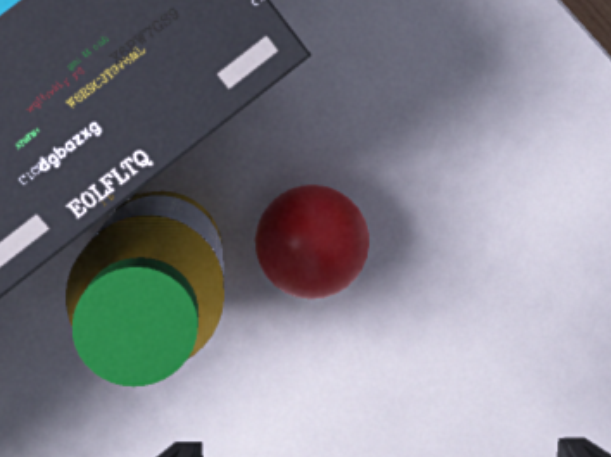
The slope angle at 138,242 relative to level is 67°.
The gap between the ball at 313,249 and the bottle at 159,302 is 11 millimeters.
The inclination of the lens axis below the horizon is 79°.
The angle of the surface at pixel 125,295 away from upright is 90°.
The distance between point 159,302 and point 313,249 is 78 millimeters.
